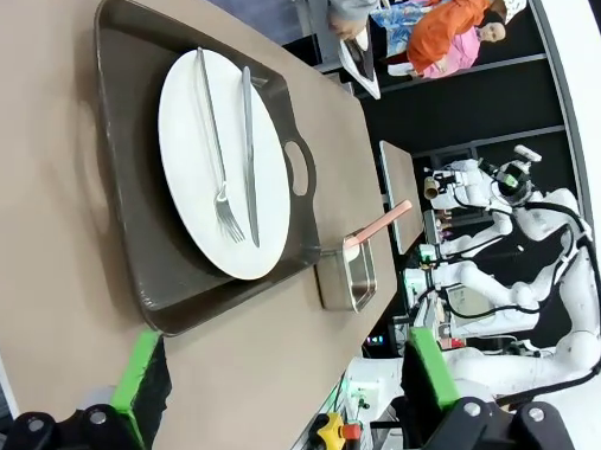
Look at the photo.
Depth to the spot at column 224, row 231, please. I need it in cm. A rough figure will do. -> Somewhere near 44 centimetres.
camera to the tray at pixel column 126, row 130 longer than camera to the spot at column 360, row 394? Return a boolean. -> False
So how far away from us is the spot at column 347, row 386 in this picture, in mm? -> Estimated at 1137 millimetres.
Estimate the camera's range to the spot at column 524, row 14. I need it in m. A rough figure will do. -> Depth: 3.57 metres.
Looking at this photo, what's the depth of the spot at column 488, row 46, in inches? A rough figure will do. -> Approximately 150 inches.
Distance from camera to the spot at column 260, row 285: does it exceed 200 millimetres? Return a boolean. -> True
